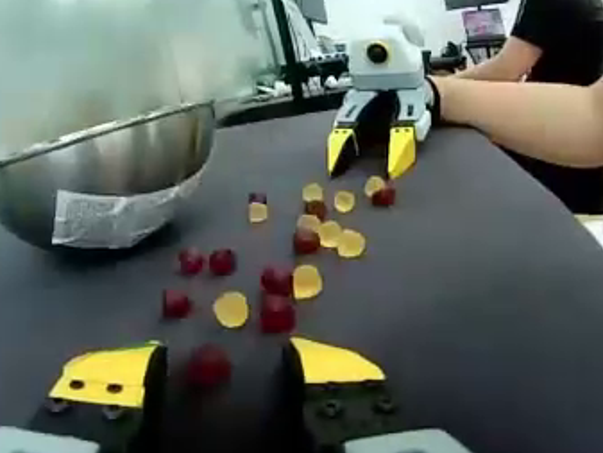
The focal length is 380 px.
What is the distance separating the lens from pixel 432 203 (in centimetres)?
26.8

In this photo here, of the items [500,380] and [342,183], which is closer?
[500,380]

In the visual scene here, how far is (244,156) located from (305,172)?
0.16 meters

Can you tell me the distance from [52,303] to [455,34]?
3657 mm

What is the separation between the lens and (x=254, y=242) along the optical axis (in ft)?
0.81

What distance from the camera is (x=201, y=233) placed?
0.906 ft

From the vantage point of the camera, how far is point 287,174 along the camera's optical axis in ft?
1.27

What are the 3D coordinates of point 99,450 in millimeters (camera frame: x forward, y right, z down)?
(57, -36, 45)

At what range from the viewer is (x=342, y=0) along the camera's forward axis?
119.93 inches

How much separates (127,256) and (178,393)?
0.502ft

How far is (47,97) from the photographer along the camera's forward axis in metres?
0.62

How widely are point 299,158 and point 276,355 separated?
1.050ft

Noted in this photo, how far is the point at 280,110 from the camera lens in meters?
1.29

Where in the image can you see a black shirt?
[560,25]

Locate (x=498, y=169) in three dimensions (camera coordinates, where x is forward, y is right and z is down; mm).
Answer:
(302, 178, -45)

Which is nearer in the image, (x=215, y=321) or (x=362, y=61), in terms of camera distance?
(x=215, y=321)

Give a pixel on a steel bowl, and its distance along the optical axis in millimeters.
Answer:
[99, 172], 185 millimeters

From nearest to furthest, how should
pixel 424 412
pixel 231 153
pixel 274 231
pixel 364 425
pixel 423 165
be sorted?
1. pixel 364 425
2. pixel 424 412
3. pixel 274 231
4. pixel 423 165
5. pixel 231 153

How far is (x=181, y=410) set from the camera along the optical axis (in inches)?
4.73
